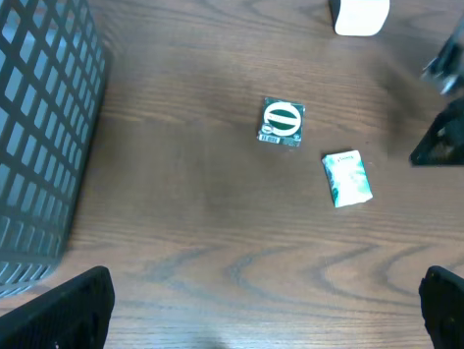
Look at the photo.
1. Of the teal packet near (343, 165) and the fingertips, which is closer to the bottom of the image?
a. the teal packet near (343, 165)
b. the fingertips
b.
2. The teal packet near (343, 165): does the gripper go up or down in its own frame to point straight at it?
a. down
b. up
a.
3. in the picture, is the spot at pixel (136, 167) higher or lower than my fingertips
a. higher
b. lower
a.
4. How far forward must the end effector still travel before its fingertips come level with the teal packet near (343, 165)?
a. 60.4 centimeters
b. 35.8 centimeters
b.
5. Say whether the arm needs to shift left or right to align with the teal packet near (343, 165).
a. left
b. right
b.
